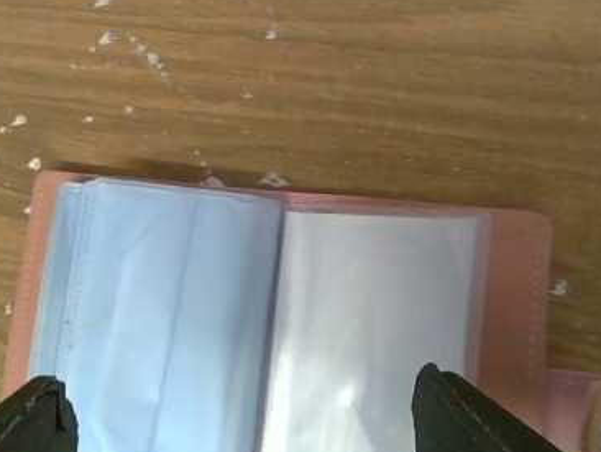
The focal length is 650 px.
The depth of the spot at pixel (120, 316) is 7.4 inches.
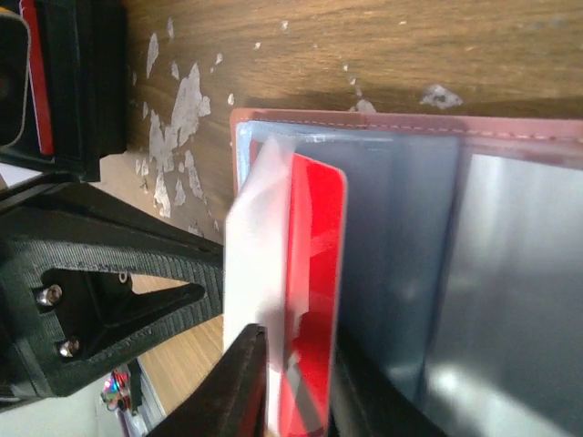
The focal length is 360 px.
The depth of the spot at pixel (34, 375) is 4.6 inches.
